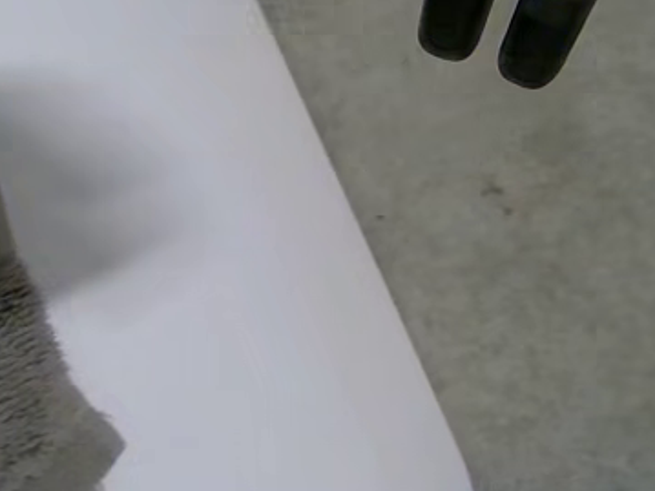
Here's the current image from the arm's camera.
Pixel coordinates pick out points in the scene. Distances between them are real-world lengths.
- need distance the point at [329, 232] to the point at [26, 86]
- 28.5 cm
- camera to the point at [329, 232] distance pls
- 51.0 cm
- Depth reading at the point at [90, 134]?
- 27.9 cm
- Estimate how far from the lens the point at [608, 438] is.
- 58.5 cm
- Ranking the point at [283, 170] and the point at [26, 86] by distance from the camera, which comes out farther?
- The point at [283, 170]
